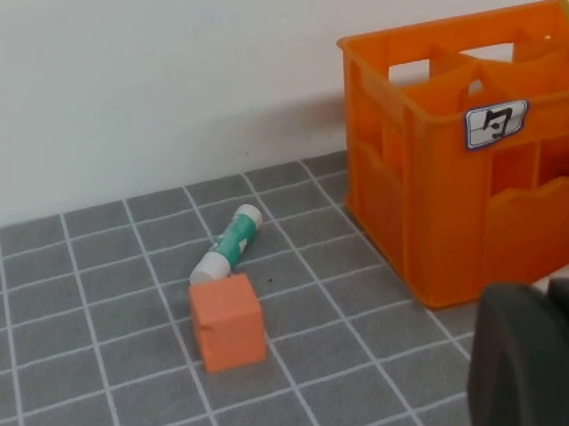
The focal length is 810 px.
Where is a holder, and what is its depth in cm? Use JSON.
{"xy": [507, 150], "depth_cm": 47.1}
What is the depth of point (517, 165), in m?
0.474
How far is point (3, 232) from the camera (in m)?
0.646
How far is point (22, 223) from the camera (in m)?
0.655
